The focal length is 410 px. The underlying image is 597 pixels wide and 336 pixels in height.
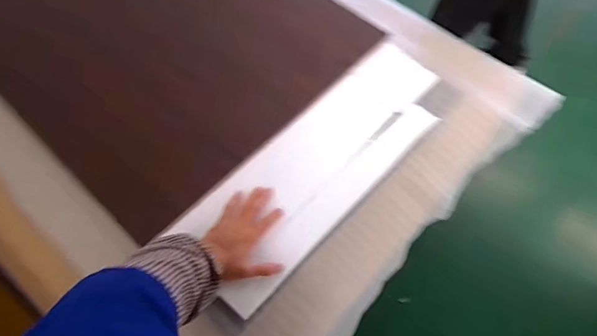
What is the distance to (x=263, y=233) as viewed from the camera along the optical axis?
2.152 ft

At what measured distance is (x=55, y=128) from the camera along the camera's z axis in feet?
3.39

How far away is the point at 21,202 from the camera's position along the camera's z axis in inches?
45.99

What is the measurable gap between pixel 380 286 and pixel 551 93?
23.48 inches

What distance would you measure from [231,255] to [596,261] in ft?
6.75

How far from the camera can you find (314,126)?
30.04 inches

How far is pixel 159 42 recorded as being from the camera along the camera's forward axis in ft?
4.41

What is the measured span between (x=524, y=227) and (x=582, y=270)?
33.1 cm

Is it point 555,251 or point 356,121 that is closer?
point 356,121

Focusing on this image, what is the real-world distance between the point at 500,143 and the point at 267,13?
1.08 metres

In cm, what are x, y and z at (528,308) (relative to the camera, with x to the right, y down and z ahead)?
(120.1, 73.0, 207.2)

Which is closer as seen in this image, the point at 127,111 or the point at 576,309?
the point at 127,111

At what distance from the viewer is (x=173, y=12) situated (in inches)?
53.82

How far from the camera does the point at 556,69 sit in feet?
6.61

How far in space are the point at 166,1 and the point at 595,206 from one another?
6.918 feet

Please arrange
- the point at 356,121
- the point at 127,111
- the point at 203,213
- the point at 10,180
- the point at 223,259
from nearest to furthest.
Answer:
the point at 223,259, the point at 203,213, the point at 356,121, the point at 10,180, the point at 127,111

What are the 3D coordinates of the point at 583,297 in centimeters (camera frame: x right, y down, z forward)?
(139.4, 63.0, 193.4)

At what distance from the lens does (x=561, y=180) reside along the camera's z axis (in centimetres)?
207.7

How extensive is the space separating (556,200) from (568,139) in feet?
1.05

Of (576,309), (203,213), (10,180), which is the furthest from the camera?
(576,309)

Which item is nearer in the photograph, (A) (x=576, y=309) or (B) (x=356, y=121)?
(B) (x=356, y=121)

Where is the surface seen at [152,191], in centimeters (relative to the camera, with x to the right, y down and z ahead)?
(-53.6, 8.6, 153.8)

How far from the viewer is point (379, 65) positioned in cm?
83.0
